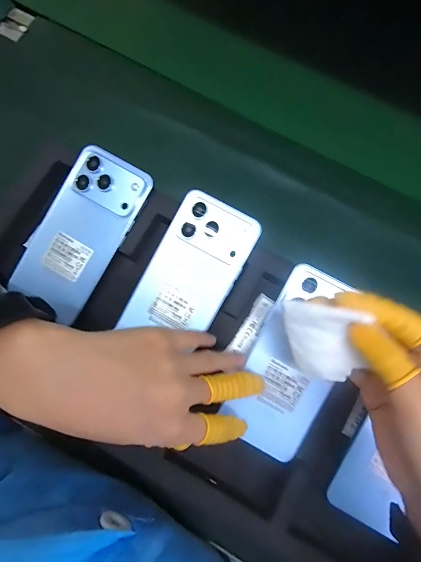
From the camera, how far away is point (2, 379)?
16.7 cm

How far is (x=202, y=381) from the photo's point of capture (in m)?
0.206

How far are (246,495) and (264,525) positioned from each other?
25mm

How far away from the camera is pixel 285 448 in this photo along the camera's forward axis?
0.265 m

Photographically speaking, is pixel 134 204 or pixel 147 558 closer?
pixel 147 558

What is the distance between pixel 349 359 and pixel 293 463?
12.8cm

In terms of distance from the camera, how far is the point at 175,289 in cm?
28.4

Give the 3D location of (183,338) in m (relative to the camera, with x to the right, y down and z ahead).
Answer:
(-0.019, 0.040, 0.215)

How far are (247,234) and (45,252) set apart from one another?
7.55 inches

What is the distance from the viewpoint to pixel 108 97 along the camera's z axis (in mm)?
369

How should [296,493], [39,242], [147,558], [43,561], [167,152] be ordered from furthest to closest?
[167,152] > [39,242] > [296,493] > [147,558] > [43,561]

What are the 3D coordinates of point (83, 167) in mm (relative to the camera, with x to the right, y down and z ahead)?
(-121, -107, 297)

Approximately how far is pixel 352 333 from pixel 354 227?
172 millimetres

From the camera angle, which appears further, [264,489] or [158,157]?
[158,157]

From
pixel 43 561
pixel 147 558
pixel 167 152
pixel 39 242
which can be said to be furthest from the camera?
pixel 167 152

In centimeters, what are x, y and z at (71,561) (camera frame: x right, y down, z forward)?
(-6.8, 13.6, 15.0)

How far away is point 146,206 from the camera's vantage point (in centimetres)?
29.4

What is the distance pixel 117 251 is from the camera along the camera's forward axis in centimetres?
29.3

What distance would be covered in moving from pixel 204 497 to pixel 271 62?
0.522m

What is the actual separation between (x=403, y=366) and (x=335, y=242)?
18.6 centimetres

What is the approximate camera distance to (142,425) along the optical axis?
18.4 centimetres

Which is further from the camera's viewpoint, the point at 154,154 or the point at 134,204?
the point at 154,154

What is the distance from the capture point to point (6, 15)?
389 mm
